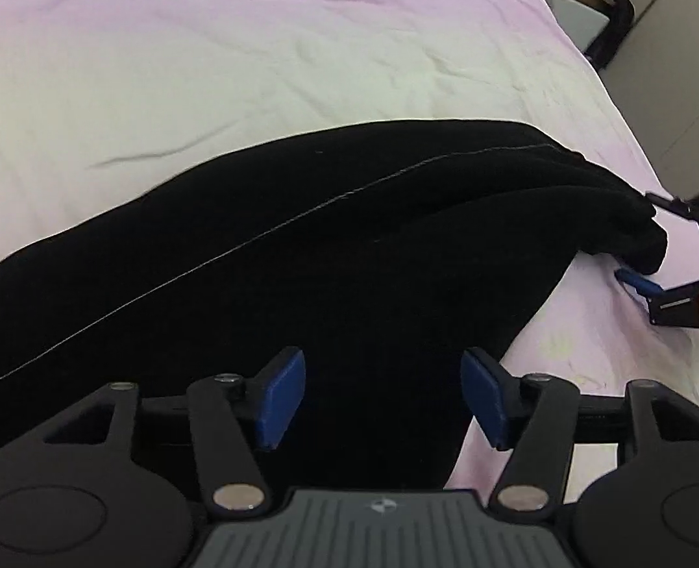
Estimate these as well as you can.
I need the actual distance from the point at column 614, row 315 to the pink bed near column 185, row 36, not the on-screen one.
Answer: 47.5 cm
What's the camera depth reading for the pink bed near column 185, row 36?
Answer: 38.9 cm
Less than 96 cm between the lens and the point at column 418, row 60?
Answer: Yes
Between the point at column 662, row 172 and the point at column 178, row 39, how far is it?
Answer: 160.7 cm
Distance from the point at column 418, row 60 to the point at column 642, row 5?
Answer: 138.2 cm
How far into the scene is the point at column 662, row 172, counting from the camera?
Answer: 138.0 cm
Camera distance of the point at column 642, row 5?
Answer: 122.1 cm
Tell me whether the point at column 178, row 39 is closer to the camera than the point at column 511, row 429.
Answer: No
